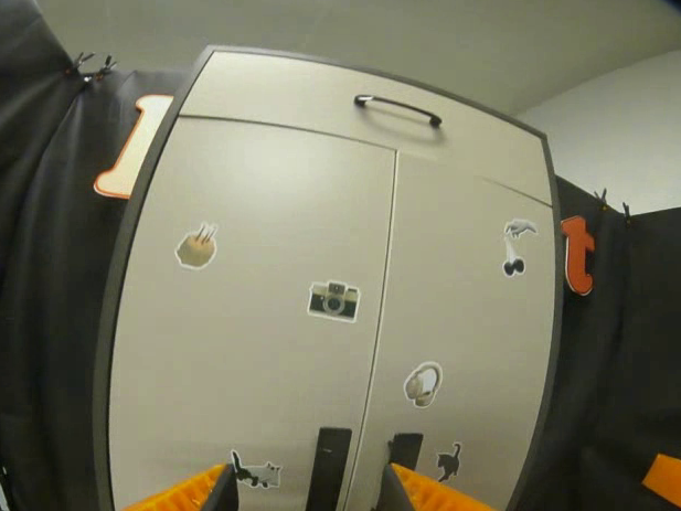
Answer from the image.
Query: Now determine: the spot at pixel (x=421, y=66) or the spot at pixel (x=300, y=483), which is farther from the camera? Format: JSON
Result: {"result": "spot at pixel (x=421, y=66)"}
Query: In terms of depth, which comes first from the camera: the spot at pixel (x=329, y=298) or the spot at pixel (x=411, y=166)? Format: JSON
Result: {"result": "spot at pixel (x=329, y=298)"}
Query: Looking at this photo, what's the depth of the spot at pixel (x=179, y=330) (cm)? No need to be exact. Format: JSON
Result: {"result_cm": 27}
